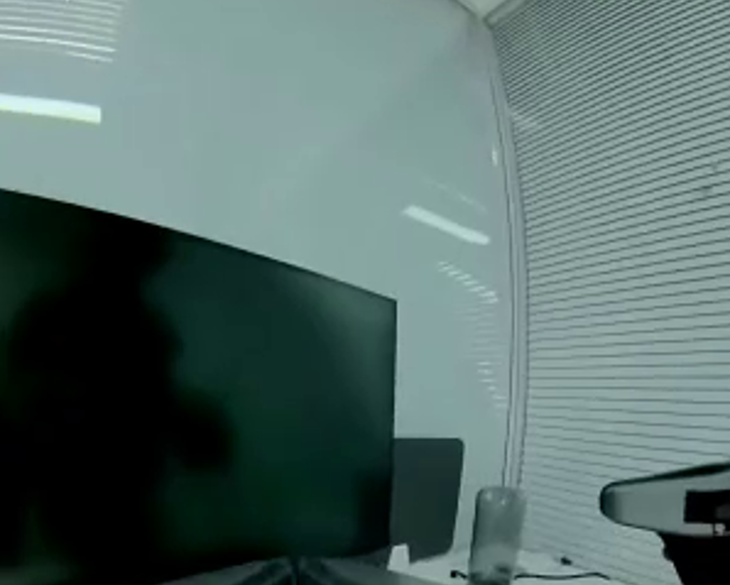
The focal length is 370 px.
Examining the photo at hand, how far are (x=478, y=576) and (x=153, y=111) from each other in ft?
2.915

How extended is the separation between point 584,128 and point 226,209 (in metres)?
0.887

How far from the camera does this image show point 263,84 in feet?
2.205

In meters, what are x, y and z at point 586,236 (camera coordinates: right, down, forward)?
(0.519, -0.146, 0.847)

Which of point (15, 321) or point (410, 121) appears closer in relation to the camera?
point (15, 321)

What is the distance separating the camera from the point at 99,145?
1.581ft

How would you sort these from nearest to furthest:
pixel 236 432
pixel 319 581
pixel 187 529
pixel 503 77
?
pixel 319 581 → pixel 187 529 → pixel 236 432 → pixel 503 77

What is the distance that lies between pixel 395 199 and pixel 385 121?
191mm

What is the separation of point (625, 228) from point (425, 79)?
59.4 cm

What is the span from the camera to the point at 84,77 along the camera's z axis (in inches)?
19.17

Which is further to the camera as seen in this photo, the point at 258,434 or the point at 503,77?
the point at 503,77

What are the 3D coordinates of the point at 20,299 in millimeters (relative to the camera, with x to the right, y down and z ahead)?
(-274, -9, 224)

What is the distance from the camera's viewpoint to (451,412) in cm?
76.3

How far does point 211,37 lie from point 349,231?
466mm

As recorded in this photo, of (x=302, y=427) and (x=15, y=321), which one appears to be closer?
(x=15, y=321)

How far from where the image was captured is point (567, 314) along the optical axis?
844 millimetres

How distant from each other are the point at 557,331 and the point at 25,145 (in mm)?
1094

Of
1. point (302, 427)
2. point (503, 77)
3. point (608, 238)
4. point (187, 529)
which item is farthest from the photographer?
point (503, 77)

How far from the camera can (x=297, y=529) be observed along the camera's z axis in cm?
36.0

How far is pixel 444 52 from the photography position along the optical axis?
1037 millimetres

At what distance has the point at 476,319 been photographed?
852 millimetres

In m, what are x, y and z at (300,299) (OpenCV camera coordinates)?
(-0.077, 0.008, 0.438)

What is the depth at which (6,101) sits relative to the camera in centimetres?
40.6
